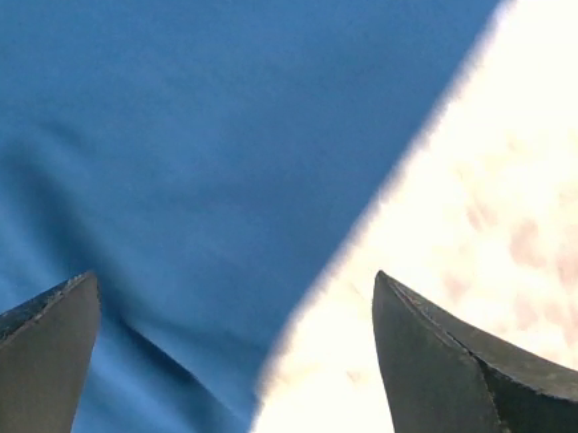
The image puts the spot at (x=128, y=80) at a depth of 202 millimetres.
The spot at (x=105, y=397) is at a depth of 245 millimetres.
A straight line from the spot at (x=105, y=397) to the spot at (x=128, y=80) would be 149 millimetres long.
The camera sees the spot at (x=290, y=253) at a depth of 225 millimetres.
